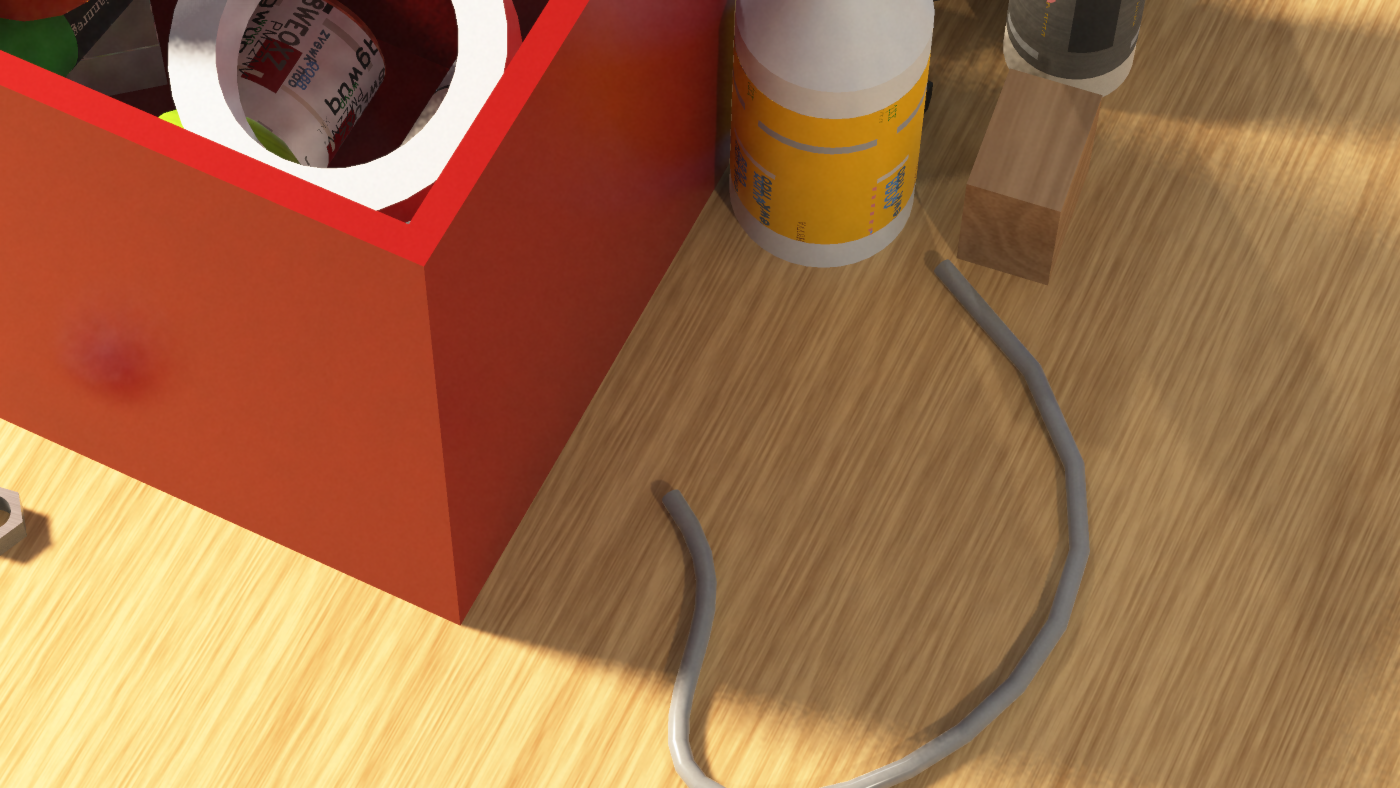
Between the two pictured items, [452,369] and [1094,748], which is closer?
[452,369]

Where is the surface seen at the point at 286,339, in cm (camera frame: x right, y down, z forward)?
(-12.1, -1.6, 107.2)

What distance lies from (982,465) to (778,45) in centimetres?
16.0

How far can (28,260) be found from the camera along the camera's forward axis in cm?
111.0

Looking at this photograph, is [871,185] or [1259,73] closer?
[871,185]

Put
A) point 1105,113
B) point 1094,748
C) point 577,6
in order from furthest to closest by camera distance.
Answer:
point 1105,113
point 1094,748
point 577,6

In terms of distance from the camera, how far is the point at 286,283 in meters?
1.042

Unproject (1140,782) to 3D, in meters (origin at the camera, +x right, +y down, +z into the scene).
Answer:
(0.139, 0.123, 1.161)

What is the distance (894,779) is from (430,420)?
0.651 ft

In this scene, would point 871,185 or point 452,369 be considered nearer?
point 452,369

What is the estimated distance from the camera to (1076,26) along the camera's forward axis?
4.101 feet

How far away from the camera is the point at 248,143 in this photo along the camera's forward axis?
1112 millimetres

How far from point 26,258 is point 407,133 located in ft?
0.665

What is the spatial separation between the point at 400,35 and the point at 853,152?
187mm

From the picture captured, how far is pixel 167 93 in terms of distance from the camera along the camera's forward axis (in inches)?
50.56

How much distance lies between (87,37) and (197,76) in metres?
0.125

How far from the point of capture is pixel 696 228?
1262 mm

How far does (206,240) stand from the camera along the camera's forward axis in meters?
1.043

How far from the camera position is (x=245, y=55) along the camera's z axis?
1.230m

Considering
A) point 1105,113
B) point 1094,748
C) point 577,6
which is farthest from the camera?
point 1105,113

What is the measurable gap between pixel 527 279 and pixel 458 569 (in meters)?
0.110

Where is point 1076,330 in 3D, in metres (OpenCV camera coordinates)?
(0.128, -0.022, 1.244)

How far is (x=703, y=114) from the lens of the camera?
1215 mm
